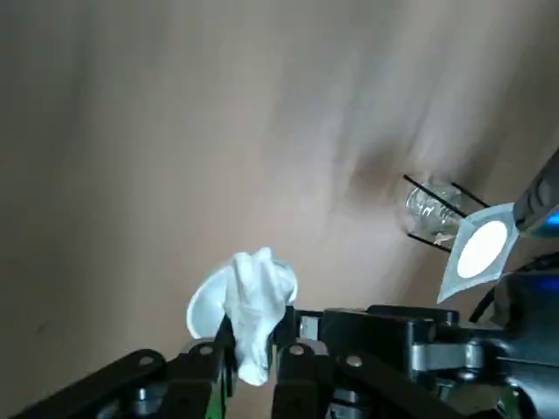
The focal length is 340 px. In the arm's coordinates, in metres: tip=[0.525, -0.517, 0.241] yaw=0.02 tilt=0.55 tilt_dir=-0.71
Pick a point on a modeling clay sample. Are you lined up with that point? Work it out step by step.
Modeling clay sample: at (254, 307)
Where the gripper would land: (179, 166)
Gap right in the image ≈ -0.008 m, ignoring height (the point only appears right of the landing spot because of the viewpoint)
Gap up in the image ≈ 0.022 m, ignoring height (the point only appears below the landing spot because of the viewpoint)
Image right, in the arm's axes = (cos(yaw), sin(yaw)) = (cos(0.02), sin(0.02)) = (1.000, 0.020)
Image up, in the arm's axes = (-sin(yaw), cos(yaw)) = (-0.020, 1.000)
Move = gap right × image right + gap up × image up = -0.008 × (1.000, 0.020) + 0.022 × (-0.020, 1.000) = (-0.008, 0.022) m
Target = tip + move = (0.525, -0.517) + (-0.008, 0.022) = (0.517, -0.495) m
Length of the move = √((-0.008)² + 0.022²) = 0.023 m
Lined up (within 0.02 m)? 0.023 ≥ 0.02, so no
